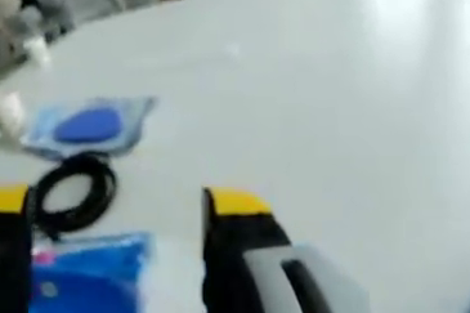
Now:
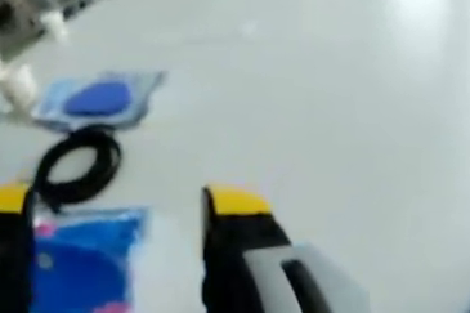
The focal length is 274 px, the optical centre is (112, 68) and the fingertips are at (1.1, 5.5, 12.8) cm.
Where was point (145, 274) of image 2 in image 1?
[154, 296]
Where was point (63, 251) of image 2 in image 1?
[67, 279]
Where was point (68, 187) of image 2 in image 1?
[65, 215]
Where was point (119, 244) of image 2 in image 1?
[126, 270]
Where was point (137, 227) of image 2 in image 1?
[141, 251]
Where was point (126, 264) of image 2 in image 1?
[135, 289]
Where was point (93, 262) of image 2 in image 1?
[99, 287]
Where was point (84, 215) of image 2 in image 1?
[84, 242]
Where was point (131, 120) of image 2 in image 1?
[124, 146]
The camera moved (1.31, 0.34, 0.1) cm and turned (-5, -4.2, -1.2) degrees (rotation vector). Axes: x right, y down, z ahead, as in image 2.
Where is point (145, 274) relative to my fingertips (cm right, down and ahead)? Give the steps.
Match in image 1: (154, 296)
Lens distortion: large, but it mostly cancels out here
With the camera's turn undone = (154, 296) rotated by (5, 4.2, 1.2) degrees = (167, 262)
Disparity in x = 167 - 145 = 22 px
Pixels from centre = 167 - 112 = 55 px
Depth = (focal length · move right - pixels from centre · move ahead) / disparity = (274 · 1.31 - 55 · 0.1) / 22 = (358.94 - 5.5) / 22 = 353.44 / 22 = 16.1 cm
Right of the camera ≈ 2.5 cm
Down from the camera ≈ 15.3 cm
Offset = (right, down, depth) - fingertips = (2.5, 15.3, 16.1) - (1.1, 5.5, 12.8) = (1.4, 9.8, 3.3) cm
Would closing now pinch that exact spot? no
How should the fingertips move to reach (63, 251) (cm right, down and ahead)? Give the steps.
Match in image 1: (67, 279)
Lens distortion: too large to triangulate
Depth by eye ≈ 17.1 cm
Right of the camera ≈ -3.7 cm
Down from the camera ≈ 13.8 cm
Offset = (right, down, depth) - fingertips = (-3.7, 13.8, 17.1) - (1.1, 5.5, 12.8) = (-4.8, 8.3, 4.3) cm
Would closing now pinch that exact spot? no
